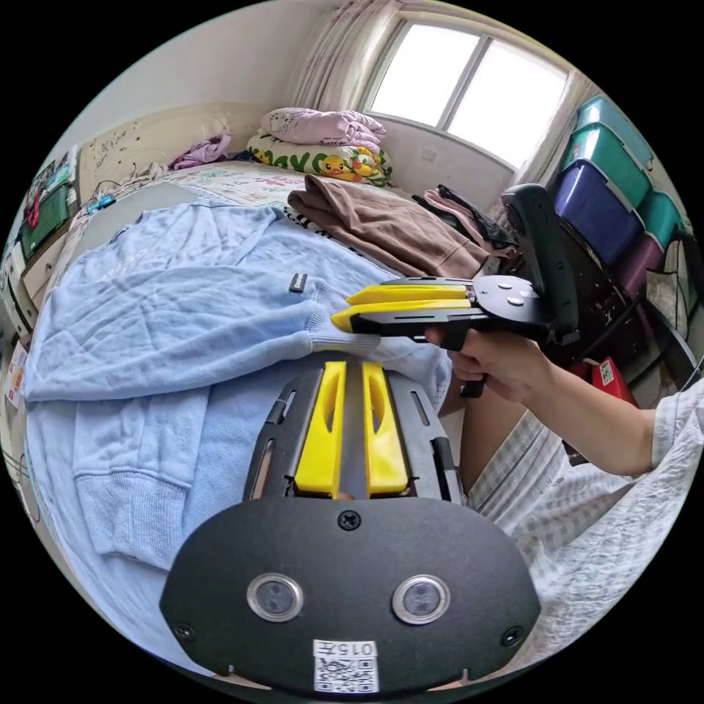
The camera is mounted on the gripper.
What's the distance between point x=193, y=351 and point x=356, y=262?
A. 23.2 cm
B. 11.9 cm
A.
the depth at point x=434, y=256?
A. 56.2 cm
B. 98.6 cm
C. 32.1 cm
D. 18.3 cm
C.
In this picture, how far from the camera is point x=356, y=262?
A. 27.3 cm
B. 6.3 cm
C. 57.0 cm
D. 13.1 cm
A.
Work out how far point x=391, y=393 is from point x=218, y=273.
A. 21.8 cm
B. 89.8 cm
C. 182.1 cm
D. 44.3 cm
A.
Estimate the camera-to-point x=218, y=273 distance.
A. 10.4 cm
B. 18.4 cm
B.
